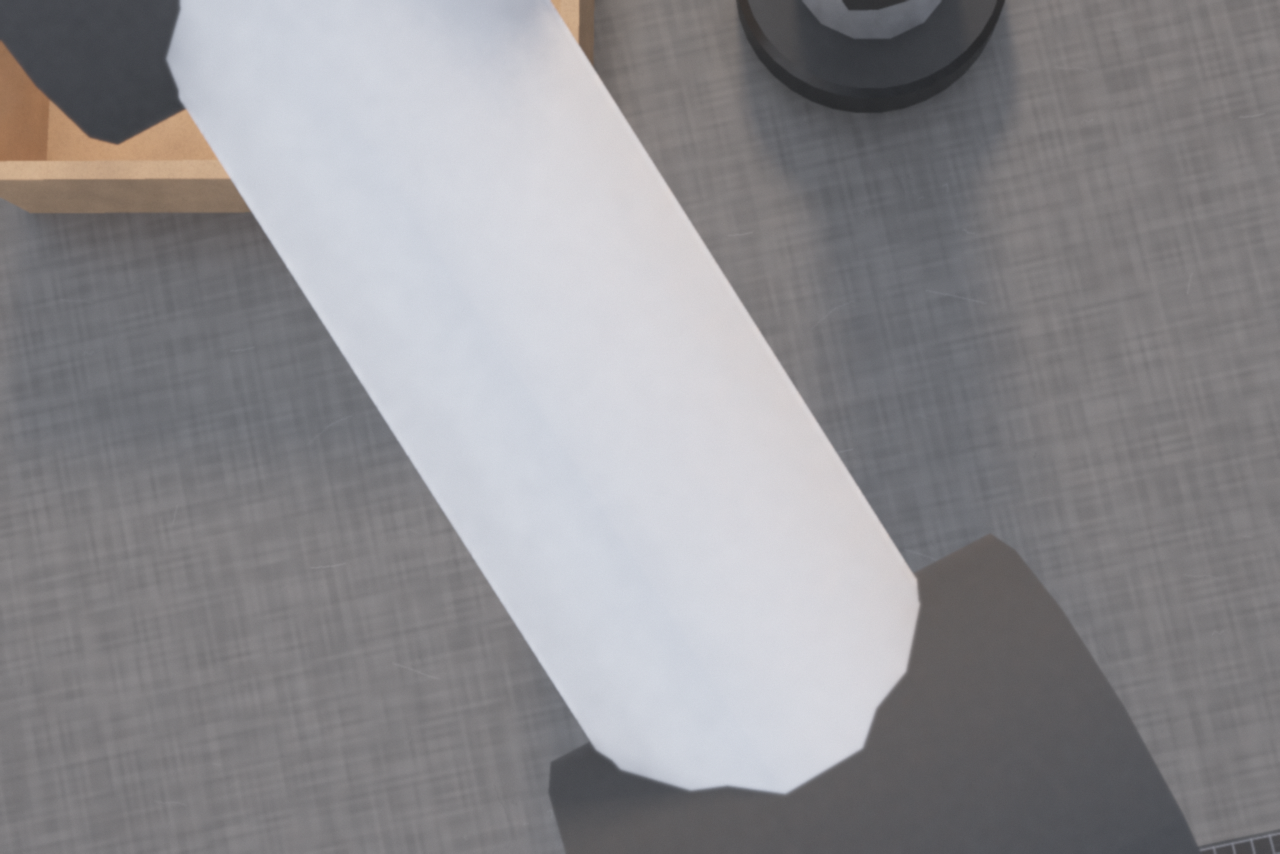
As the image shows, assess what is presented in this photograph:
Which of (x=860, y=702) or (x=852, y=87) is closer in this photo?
(x=860, y=702)

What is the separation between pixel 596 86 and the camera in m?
0.30

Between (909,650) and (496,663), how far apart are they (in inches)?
24.03

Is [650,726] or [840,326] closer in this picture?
[650,726]

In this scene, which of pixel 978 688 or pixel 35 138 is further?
pixel 35 138

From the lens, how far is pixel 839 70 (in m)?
0.87

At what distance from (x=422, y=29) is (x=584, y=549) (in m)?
0.09

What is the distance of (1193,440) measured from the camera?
0.87 metres

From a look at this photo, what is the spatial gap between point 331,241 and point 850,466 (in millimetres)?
618

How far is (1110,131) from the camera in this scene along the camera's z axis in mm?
892

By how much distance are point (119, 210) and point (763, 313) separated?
343mm

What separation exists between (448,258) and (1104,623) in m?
0.66

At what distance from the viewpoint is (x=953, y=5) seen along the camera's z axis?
0.87 metres

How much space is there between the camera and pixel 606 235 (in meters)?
0.29

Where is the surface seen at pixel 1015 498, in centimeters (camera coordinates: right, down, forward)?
(18.9, 3.6, 87.7)

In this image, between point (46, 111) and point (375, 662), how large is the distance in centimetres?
34.1

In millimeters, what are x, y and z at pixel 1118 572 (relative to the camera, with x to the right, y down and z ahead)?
(239, 73, 870)

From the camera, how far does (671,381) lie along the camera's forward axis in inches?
11.24

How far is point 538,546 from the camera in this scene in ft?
0.95

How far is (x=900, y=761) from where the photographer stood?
0.28 meters

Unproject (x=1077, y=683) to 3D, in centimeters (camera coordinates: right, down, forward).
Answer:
(7.0, 4.1, 28.0)
